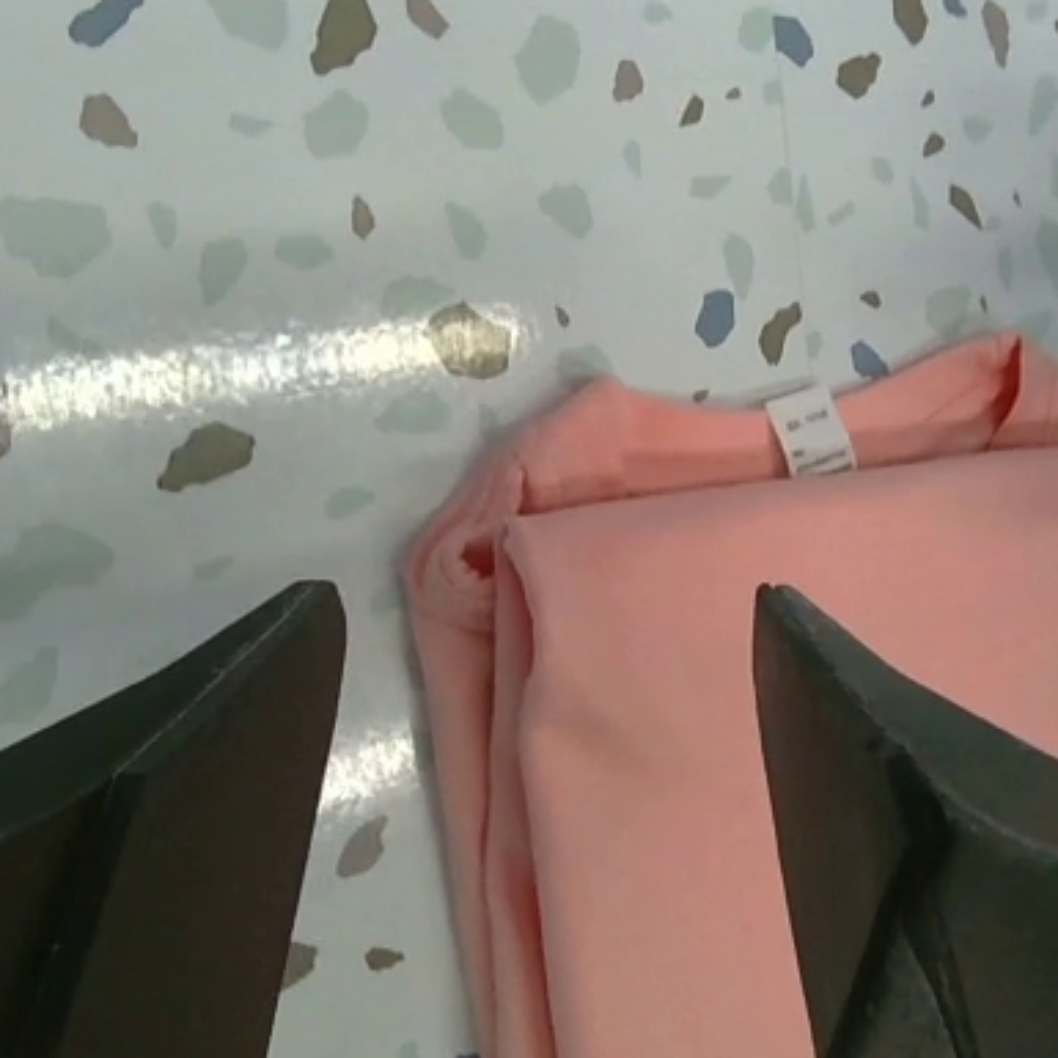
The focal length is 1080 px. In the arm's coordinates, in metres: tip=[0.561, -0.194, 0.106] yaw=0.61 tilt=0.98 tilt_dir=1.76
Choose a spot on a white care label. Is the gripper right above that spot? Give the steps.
White care label: pixel (809, 421)
Going straight down, the gripper lands at: (336, 551)
Offset right in the picture: about 0.126 m
Offset up in the picture: about 0.029 m
Picture right, in the arm's axes = (cos(yaw), sin(yaw)) = (cos(0.61), sin(0.61)) = (0.820, 0.573)
Picture up, in the arm's axes = (-sin(yaw), cos(yaw)) = (-0.573, 0.820)
Move = offset right * picture right + offset up * picture up = 0.126 * (0.820, 0.573) + 0.029 * (-0.573, 0.820) = (0.087, 0.096) m
Goal = tip + move = (0.561, -0.194) + (0.087, 0.096) = (0.648, -0.098) m
Length of the move = sqrt(0.087^2 + 0.096^2) = 0.130 m
Lined up (within 0.02 m)? 0.130 >= 0.02, so no
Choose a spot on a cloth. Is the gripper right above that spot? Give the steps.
Cloth: pixel (581, 583)
Going straight down, the gripper lands at: (336, 551)
Offset right in the picture: about 0.039 m
Offset up in the picture: about -0.005 m
Picture right, in the arm's axes = (cos(yaw), sin(yaw)) = (cos(0.61), sin(0.61)) = (0.820, 0.573)
Picture up, in the arm's axes = (-sin(yaw), cos(yaw)) = (-0.573, 0.820)
Move = offset right * picture right + offset up * picture up = 0.039 * (0.820, 0.573) + (-0.005) * (-0.573, 0.820) = (0.035, 0.018) m
Goal = tip + move = (0.561, -0.194) + (0.035, 0.018) = (0.596, -0.176) m
Length of the move = sqrt(0.035^2 + 0.018^2) = 0.039 m
Lined up (within 0.02 m)? 0.039 >= 0.02, so no
